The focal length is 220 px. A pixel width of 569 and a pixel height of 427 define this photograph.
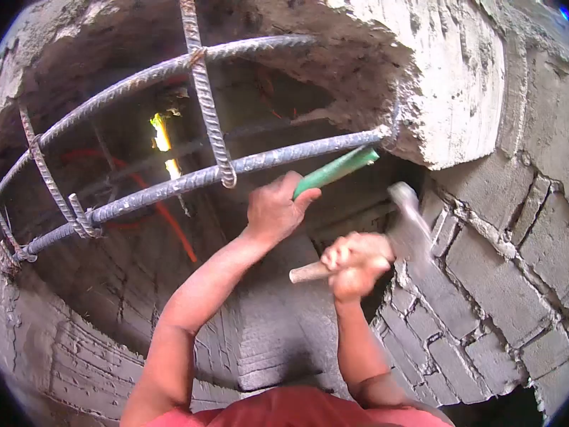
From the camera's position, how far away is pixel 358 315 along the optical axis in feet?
1.06

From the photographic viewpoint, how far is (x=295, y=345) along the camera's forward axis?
186.0 centimetres

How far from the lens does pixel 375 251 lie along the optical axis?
0.894 feet

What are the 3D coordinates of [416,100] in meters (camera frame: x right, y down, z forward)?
(0.139, -0.119, 0.175)

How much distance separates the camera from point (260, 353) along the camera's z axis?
6.004ft

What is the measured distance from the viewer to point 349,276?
0.985 ft

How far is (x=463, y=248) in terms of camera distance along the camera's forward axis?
1.437 feet

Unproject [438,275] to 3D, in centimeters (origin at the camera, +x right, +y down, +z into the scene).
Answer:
(50.4, 20.6, 56.3)

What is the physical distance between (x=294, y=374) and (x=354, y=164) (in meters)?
1.84

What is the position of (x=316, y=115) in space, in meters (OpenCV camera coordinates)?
(0.047, -0.144, 0.297)

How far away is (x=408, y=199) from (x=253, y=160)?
0.596ft

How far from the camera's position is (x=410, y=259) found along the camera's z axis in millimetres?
706

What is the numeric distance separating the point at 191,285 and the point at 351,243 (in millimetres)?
269

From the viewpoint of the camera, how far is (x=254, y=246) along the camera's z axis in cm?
35.2

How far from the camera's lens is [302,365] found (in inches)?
60.71
